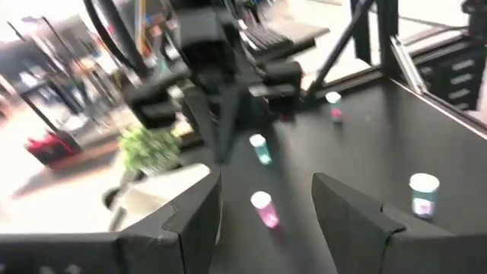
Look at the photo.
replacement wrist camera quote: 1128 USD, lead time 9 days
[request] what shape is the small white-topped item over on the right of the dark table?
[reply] It's roughly a short upright cylinder.
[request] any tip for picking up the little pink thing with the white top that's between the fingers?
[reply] grip it gently around the sides
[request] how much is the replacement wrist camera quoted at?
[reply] The replacement wrist camera is quoted at 1128 USD.
[request] The distance from the gripper fingertips to the pinkish bottle at pixel (264, 209) is what? Roughly is fine.
[reply] 29 centimetres.
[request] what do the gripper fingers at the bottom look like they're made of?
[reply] They look like dark plastic or coated metal.
